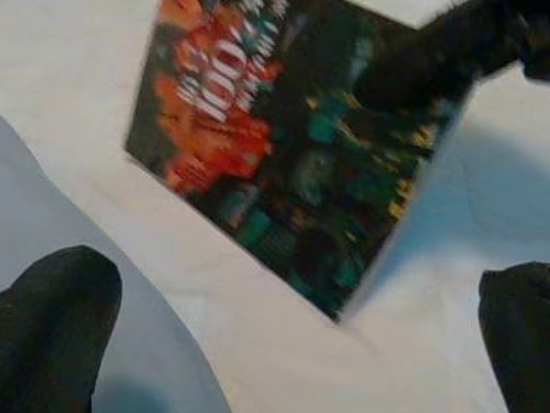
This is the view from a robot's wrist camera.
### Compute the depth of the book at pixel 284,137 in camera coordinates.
0.322 m

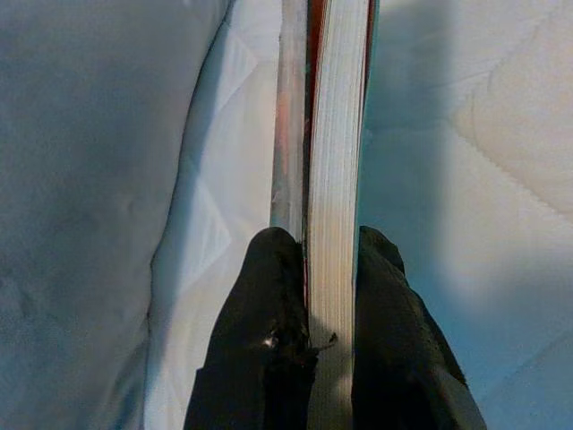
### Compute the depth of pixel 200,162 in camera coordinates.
0.276 m

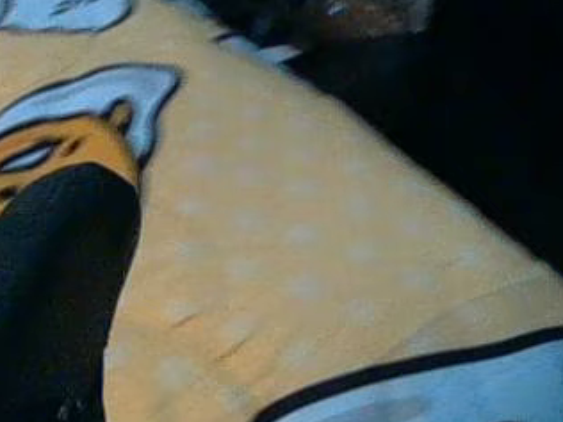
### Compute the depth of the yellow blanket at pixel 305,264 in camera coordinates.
0.287 m

